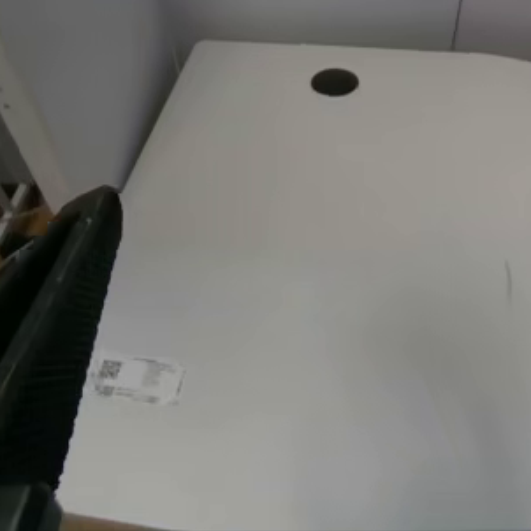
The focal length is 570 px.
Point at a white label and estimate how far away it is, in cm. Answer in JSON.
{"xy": [139, 378], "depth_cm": 45.5}
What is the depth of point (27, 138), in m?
0.456
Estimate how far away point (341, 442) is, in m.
0.415
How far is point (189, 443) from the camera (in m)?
0.418
